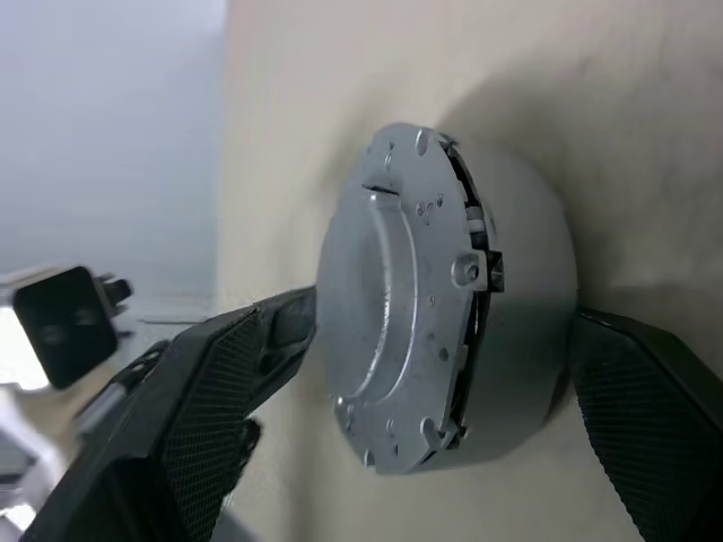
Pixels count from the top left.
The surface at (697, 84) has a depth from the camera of 8.6 centimetres.
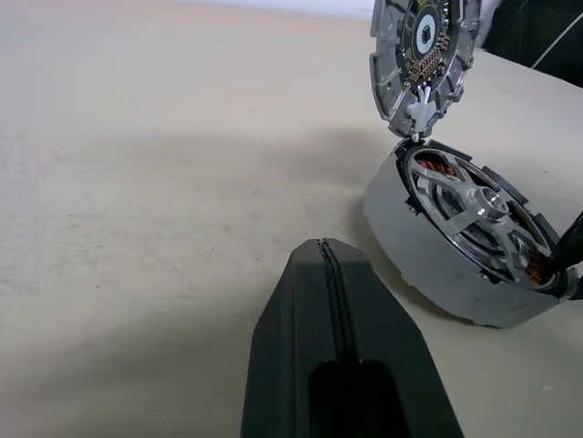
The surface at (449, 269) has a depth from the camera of 13.6 centimetres.
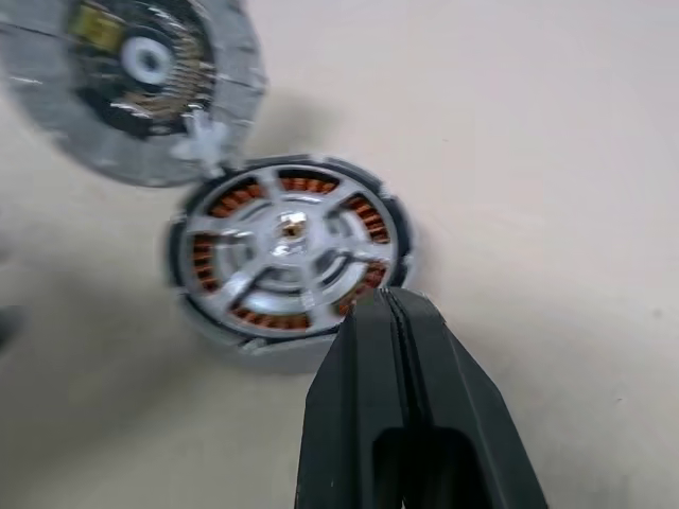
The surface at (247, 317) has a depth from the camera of 13.8 centimetres.
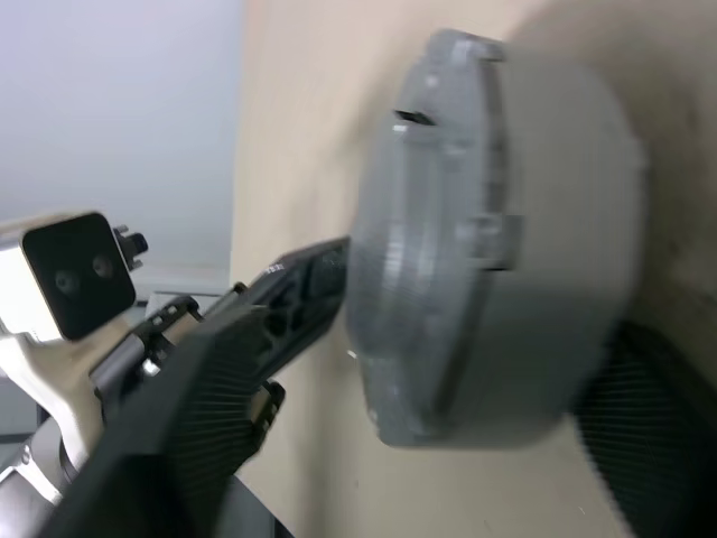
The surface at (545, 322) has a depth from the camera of 6.7 centimetres.
